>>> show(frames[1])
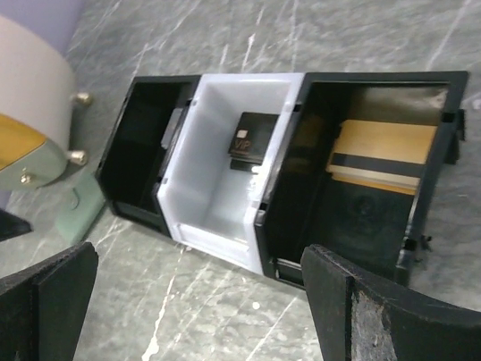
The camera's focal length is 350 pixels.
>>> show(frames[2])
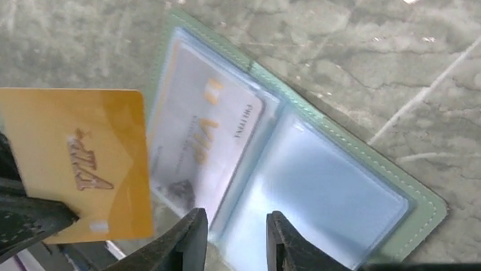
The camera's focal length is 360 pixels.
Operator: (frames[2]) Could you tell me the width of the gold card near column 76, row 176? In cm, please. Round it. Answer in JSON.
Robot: {"estimate_cm": 6}
